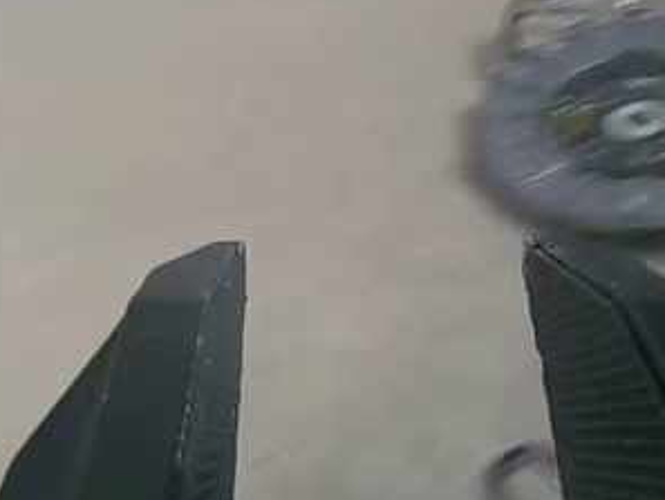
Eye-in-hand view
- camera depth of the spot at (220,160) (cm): 25.5
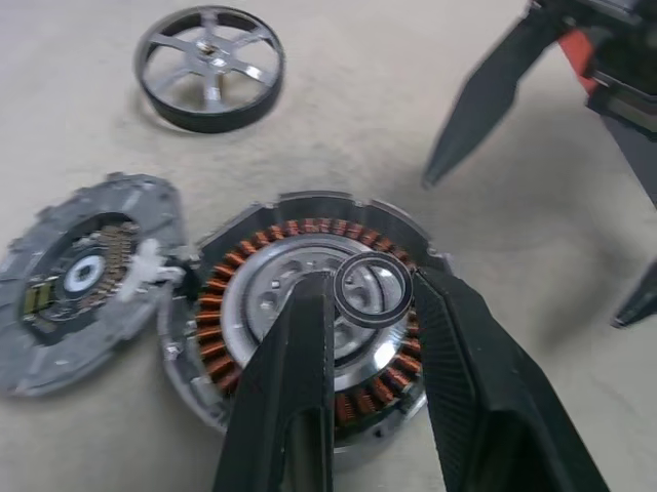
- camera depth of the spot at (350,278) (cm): 12.8
